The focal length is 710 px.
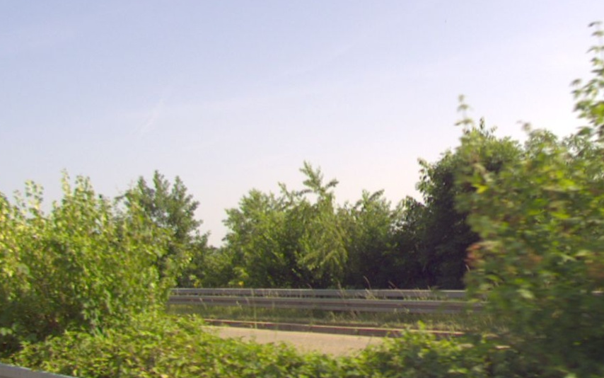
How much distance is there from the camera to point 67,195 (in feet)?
23.5

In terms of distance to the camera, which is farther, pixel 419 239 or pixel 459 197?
pixel 419 239

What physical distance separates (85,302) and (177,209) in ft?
102

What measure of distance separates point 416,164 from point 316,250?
460 cm

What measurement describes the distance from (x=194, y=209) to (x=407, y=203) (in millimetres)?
17695

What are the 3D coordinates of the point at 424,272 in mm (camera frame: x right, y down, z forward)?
(3993, 2630, 22477)

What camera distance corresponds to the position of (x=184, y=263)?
7.19 m

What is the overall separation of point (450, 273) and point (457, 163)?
3.44 metres

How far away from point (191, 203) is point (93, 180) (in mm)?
31492

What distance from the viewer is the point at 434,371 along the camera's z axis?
11.5 meters

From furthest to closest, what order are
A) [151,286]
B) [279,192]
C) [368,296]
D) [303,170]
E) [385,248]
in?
[279,192], [303,170], [385,248], [368,296], [151,286]

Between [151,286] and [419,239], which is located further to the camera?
[419,239]

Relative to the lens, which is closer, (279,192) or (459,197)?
(459,197)

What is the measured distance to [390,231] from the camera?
22.5 meters

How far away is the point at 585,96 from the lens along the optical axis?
316 centimetres

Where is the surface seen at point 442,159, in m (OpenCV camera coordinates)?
(4.92, -1.00, 24.33)

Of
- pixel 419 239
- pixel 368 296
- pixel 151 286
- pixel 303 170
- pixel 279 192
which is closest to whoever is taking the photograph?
pixel 151 286

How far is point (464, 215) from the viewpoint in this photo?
61.3 ft

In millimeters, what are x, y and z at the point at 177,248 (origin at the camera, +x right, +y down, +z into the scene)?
(-1253, 616, 7485)

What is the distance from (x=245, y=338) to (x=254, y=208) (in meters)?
29.5

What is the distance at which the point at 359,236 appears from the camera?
79.0ft

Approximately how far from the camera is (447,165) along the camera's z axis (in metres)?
19.7

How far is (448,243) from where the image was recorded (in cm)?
1932
